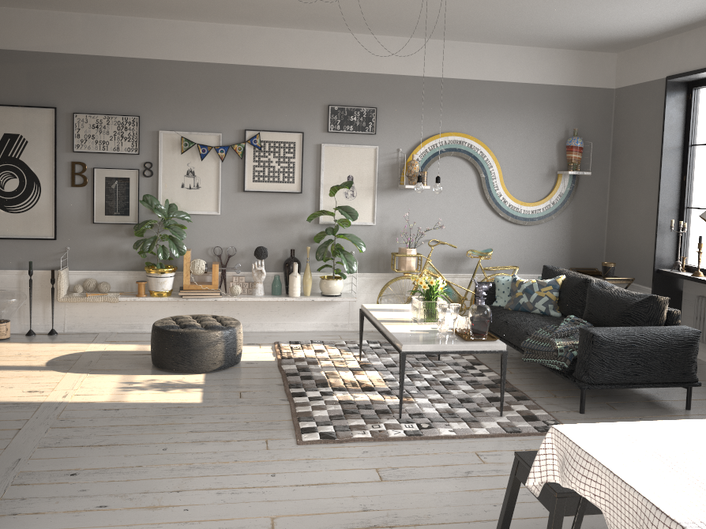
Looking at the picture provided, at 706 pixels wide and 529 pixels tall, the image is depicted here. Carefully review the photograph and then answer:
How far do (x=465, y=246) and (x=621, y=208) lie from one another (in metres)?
1.69

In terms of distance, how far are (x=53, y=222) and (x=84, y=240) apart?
0.32 metres

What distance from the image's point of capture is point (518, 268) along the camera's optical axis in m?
7.24

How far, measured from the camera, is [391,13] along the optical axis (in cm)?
597

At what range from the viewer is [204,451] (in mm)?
4015

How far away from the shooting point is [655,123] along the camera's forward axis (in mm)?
6693

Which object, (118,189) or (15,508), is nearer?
(15,508)

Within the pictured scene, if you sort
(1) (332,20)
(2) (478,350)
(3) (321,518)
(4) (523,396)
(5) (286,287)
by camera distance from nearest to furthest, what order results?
(3) (321,518) < (2) (478,350) < (4) (523,396) < (1) (332,20) < (5) (286,287)

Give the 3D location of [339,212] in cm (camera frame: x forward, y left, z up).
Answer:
(705, 13, 52)

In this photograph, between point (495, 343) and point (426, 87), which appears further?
point (426, 87)

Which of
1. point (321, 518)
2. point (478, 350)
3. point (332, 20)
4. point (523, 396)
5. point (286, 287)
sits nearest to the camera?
point (321, 518)

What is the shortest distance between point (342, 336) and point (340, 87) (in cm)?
248

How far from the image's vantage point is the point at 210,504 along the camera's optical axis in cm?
338

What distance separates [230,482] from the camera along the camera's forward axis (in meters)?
3.63

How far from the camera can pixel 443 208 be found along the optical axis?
23.8ft

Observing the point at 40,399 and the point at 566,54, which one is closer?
the point at 40,399

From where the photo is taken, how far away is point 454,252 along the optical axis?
289 inches

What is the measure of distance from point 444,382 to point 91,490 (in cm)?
276

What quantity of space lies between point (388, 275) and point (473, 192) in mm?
1257

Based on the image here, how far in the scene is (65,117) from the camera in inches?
256

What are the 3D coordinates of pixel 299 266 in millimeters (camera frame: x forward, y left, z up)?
(6906, 524, -18)

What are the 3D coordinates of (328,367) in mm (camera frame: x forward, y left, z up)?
(5733, 195, -836)

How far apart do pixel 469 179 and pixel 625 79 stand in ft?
6.40
